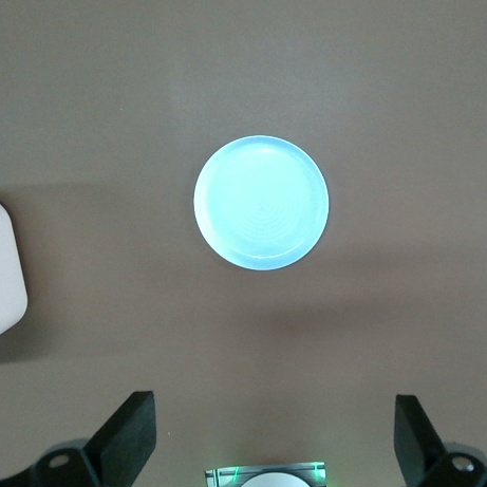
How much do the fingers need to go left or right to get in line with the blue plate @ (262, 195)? left 46 millimetres
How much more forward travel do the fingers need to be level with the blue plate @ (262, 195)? around 424 millimetres
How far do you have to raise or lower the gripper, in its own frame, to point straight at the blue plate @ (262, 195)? up 94 millimetres
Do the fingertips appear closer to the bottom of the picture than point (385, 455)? no
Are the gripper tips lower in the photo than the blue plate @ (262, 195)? yes
